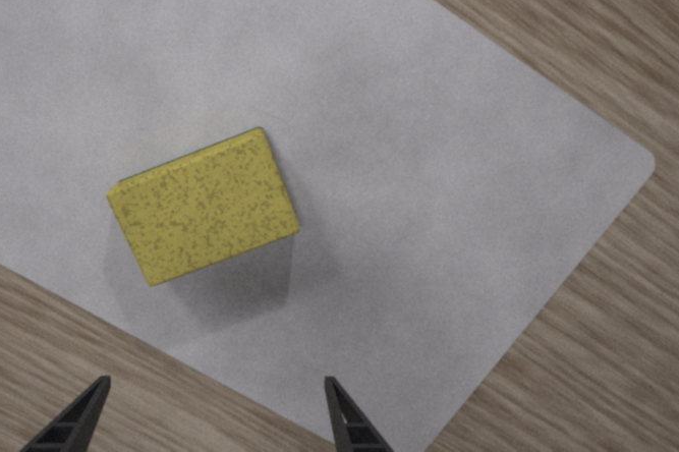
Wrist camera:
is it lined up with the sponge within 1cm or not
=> no
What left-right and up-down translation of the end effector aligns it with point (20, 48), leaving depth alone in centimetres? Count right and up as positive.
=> -13.0, +11.1
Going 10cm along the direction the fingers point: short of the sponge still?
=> yes
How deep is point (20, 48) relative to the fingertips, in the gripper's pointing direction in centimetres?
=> 20.0
